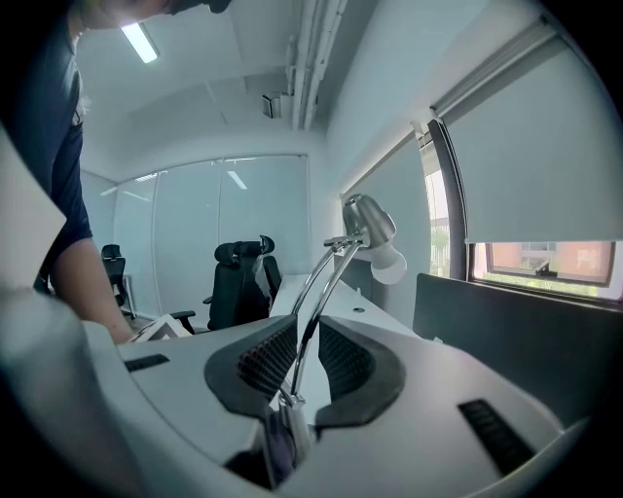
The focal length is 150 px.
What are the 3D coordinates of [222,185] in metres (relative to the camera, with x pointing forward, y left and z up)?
(1.679, 1.174, 0.809)

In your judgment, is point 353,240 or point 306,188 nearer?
point 353,240

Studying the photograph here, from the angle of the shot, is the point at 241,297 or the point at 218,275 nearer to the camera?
the point at 241,297

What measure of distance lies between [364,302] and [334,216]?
1303mm

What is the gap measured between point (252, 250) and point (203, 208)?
38.91 inches

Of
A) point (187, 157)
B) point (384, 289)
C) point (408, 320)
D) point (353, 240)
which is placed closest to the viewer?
point (353, 240)

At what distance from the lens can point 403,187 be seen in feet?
2.424

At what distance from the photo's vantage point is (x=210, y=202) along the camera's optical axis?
5.444 feet

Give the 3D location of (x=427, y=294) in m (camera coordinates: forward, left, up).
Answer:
(0.398, -0.383, -0.157)

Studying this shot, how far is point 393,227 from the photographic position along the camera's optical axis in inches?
6.08

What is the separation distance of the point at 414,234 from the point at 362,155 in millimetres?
681

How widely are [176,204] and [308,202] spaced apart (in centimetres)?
186.2

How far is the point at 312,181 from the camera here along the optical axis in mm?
1860

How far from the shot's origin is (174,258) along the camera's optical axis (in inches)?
62.62

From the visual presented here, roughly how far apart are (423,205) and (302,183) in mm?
1543

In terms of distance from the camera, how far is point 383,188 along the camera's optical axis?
0.941m

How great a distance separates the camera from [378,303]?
990mm

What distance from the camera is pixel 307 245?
185.8 centimetres

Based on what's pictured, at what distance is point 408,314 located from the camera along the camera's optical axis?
26.94 inches

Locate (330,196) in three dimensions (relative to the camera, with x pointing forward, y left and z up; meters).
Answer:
(1.897, -0.251, 0.665)

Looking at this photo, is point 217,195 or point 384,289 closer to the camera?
point 384,289

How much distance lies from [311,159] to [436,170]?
1.654m

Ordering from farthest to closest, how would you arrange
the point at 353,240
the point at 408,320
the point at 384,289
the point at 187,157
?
the point at 187,157, the point at 384,289, the point at 408,320, the point at 353,240
